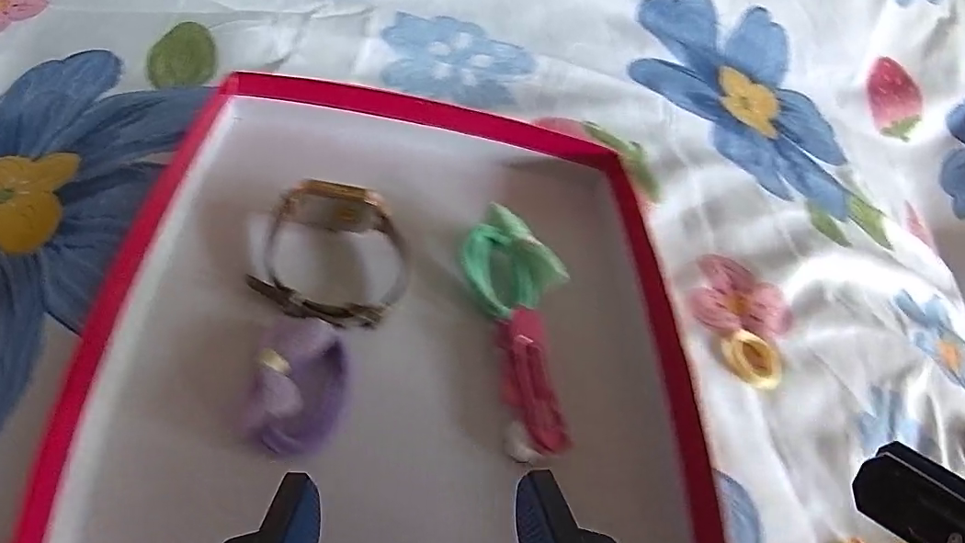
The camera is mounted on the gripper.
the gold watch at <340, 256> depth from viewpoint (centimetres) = 23.0
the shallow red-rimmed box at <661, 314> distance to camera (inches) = 8.9
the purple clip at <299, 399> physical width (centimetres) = 3.3
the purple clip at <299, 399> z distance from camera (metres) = 0.181
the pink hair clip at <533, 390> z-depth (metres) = 0.206
